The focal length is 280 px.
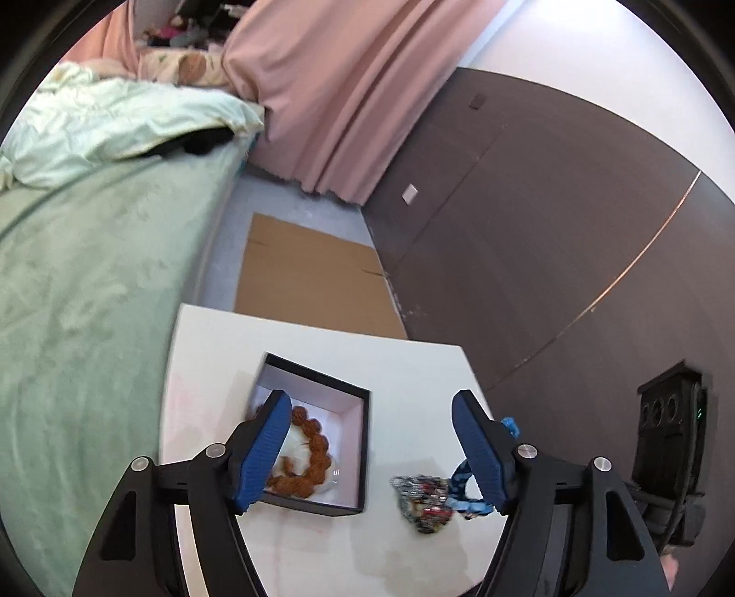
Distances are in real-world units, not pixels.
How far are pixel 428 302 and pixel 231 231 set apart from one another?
33.48 inches

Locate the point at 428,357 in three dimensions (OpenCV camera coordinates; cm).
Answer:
(8.9, 5.7, 42.0)

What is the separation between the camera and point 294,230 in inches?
49.25

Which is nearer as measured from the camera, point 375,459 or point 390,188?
point 375,459

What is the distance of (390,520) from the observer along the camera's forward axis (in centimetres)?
22.7

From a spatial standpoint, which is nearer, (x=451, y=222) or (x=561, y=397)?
(x=561, y=397)

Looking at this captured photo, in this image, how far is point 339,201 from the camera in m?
1.703

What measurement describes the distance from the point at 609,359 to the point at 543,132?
765mm

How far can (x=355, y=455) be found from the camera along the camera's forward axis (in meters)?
0.224

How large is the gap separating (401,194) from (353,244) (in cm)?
36.9

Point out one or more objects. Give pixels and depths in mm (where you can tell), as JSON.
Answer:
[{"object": "dark wood wall", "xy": [551, 230], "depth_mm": 664}, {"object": "white table", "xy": [414, 368], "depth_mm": 389}, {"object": "brown seed-bead bracelet", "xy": [313, 459]}, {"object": "black jewelry box", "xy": [363, 441], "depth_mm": 222}]

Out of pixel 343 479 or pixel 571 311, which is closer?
pixel 343 479

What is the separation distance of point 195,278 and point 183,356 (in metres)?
0.212

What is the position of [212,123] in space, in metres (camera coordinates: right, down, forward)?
(-0.367, -0.459, 0.467)

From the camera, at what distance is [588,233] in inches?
22.08

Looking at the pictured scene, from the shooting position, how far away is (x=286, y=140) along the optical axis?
1.228 meters

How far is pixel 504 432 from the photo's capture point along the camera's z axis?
0.082 metres

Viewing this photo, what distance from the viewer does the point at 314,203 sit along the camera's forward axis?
1525mm
